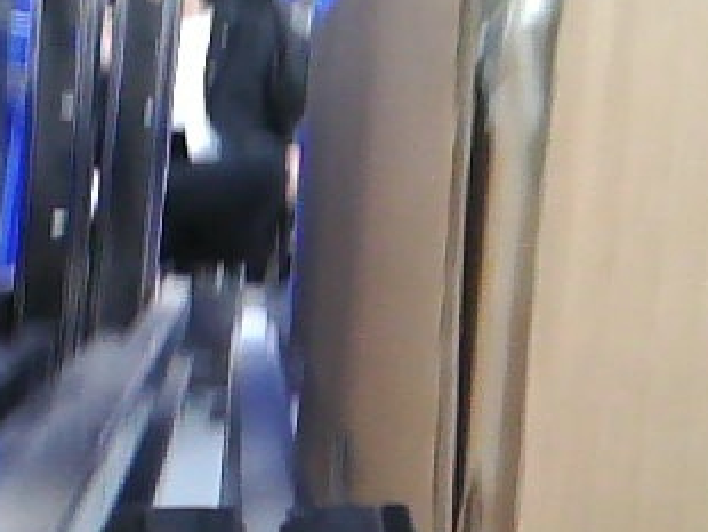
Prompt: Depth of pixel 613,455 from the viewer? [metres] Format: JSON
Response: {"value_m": 0.228}

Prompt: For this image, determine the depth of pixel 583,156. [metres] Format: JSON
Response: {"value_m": 0.220}

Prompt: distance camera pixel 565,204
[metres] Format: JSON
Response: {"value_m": 0.220}

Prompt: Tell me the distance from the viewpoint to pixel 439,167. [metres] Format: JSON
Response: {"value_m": 0.256}

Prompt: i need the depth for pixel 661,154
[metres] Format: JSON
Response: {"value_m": 0.223}

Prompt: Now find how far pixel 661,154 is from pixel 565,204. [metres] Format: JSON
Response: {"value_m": 0.021}

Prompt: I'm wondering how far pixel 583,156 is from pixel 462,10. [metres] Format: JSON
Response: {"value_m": 0.044}

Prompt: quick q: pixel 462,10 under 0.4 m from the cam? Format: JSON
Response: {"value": true}

